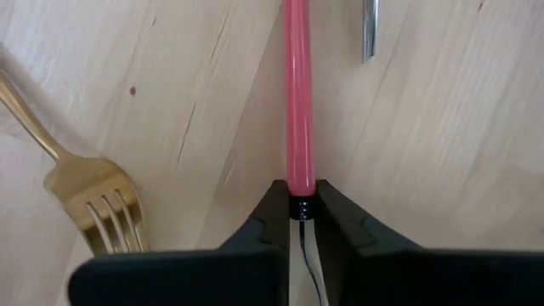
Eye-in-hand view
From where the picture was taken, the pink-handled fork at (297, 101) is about 0.09 metres away.
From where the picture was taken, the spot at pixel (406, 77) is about 0.10 metres away.
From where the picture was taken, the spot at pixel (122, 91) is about 0.10 metres away.
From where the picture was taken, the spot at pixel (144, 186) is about 0.11 metres away.
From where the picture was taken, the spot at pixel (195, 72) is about 0.10 metres away.
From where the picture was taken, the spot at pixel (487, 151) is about 0.11 metres away.
